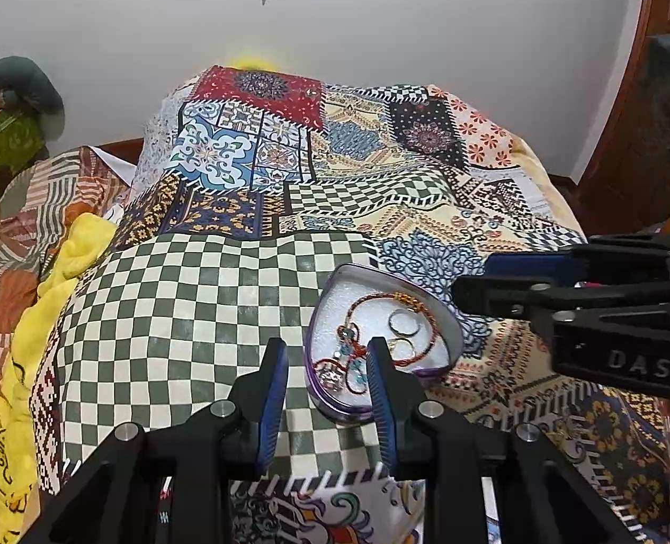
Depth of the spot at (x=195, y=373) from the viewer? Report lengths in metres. 0.18 metres
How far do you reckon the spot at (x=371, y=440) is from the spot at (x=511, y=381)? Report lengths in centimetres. 10 centimetres
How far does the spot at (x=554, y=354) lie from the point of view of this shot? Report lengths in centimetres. 8 centimetres
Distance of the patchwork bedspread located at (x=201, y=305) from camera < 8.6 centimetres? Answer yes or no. No
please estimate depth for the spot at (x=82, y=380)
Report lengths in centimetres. 16 centimetres
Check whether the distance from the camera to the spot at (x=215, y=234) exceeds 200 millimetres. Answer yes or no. Yes
